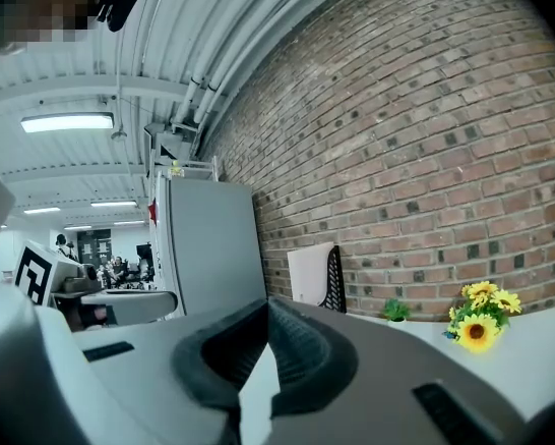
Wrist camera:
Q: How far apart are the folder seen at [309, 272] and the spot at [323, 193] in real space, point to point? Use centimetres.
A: about 35.1 cm
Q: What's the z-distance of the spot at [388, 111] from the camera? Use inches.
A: about 16.8 in
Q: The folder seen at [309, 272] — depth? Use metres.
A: about 0.521 m
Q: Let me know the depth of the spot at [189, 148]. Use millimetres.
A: about 1791 mm
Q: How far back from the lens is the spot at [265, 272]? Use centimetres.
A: about 101.2 cm
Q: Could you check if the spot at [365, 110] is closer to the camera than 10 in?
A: no
